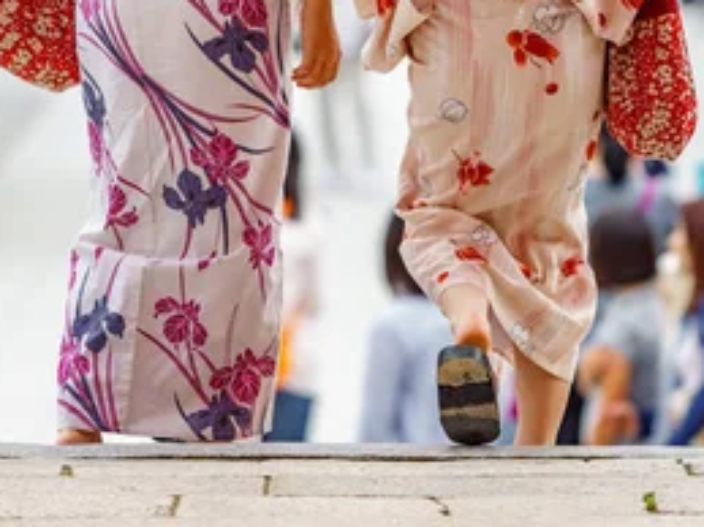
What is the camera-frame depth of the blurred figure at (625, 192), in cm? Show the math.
Opposite edges: (587, 178), (677, 219)
True size across the line of sight ≈ 27.0 cm
Size in the image = √((677 − 587)² + (219 − 178)²) = 99 px
Focal length ≈ 5690 px
Depth = focal length × true size ÷ size in the image = 5690 × 27.0 ÷ 99 = 1551.8 cm
